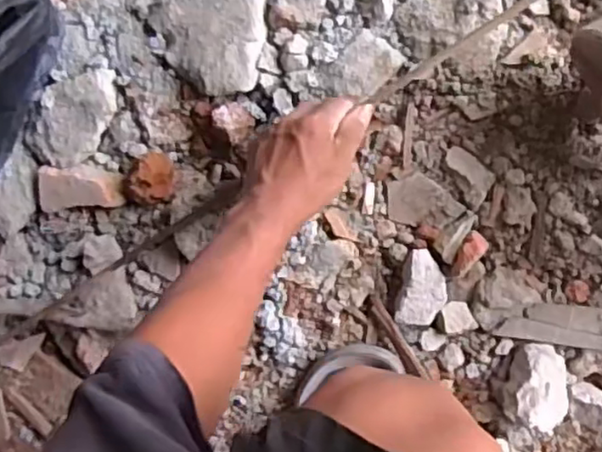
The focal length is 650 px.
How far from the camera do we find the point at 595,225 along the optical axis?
0.55m

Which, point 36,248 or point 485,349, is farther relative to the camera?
point 36,248

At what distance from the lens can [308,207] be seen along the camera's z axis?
19.13 inches

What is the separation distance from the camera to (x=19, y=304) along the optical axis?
65.0 cm

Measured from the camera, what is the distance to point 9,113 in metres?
0.59

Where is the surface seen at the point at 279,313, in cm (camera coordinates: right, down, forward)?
(-1.9, 8.0, 60.6)

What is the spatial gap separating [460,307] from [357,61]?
0.24 m

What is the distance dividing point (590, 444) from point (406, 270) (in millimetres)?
236

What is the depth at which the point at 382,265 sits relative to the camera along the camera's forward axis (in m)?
0.59

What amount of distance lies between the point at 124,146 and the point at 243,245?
22.5 cm

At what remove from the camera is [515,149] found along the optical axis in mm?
566

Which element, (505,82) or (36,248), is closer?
(505,82)

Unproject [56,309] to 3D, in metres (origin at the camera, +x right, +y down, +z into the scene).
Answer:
(-0.228, 0.078, 0.620)

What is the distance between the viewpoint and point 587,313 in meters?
0.57

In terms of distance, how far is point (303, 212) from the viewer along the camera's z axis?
478 mm

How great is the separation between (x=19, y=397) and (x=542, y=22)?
62.5cm

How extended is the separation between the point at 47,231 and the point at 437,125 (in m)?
0.39

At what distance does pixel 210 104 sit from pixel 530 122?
285 mm

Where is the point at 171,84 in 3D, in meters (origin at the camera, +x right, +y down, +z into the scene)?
(-0.116, -0.129, 0.593)

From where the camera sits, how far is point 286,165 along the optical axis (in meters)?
0.49
